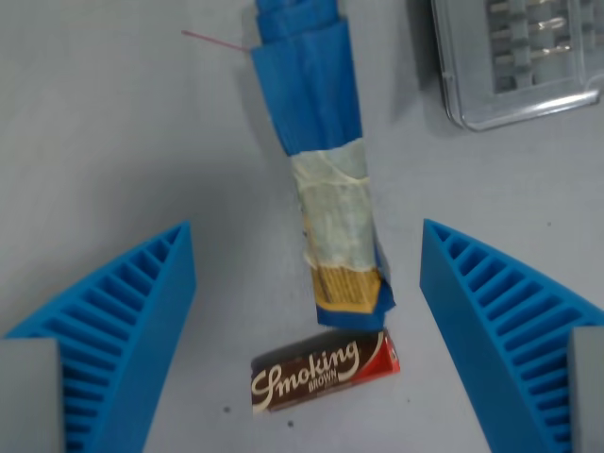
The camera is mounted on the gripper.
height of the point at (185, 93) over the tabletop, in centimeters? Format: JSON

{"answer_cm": 0.0}

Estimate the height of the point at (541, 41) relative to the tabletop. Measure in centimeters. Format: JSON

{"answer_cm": 1.6}

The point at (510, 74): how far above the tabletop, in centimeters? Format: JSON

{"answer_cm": 1.6}

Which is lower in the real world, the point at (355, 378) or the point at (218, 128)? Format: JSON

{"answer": "point at (218, 128)"}

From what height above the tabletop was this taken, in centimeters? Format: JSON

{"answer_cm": 24.8}

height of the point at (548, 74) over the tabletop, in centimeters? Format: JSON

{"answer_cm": 1.6}

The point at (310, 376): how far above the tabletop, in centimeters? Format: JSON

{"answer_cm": 1.6}

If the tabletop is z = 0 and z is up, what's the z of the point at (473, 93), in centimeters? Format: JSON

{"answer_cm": 1.6}

